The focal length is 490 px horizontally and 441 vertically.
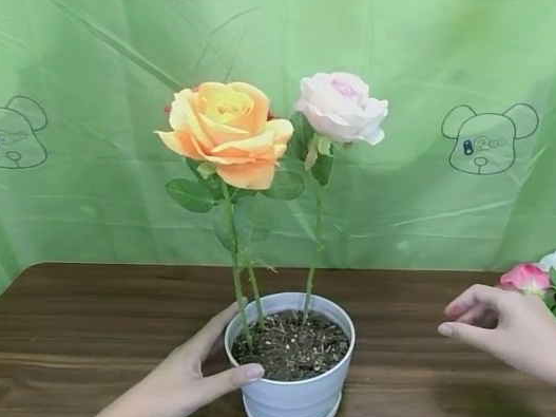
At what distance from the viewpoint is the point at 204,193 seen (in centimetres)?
42.5

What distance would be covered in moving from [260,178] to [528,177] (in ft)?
1.50

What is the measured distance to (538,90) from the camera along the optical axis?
568 millimetres

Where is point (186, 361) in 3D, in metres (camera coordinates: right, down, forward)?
(-0.084, 0.156, 0.466)

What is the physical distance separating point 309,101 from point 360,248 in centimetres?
38.8

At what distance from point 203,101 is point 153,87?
0.30 meters

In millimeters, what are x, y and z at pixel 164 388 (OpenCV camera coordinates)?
(-99, 175, 444)

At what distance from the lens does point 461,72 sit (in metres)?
0.55

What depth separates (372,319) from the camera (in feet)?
2.13

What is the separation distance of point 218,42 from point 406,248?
1.371 feet

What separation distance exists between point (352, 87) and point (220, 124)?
0.13 metres

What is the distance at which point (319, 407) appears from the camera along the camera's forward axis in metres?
0.49

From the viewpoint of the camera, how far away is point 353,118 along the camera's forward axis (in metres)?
0.39

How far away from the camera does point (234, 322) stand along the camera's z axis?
0.51 m

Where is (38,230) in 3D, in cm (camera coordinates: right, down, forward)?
(-35.7, 3.5, 77.1)

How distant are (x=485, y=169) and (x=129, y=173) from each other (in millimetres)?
484

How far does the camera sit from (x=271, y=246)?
78.0 centimetres

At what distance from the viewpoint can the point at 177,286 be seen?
75.9 cm
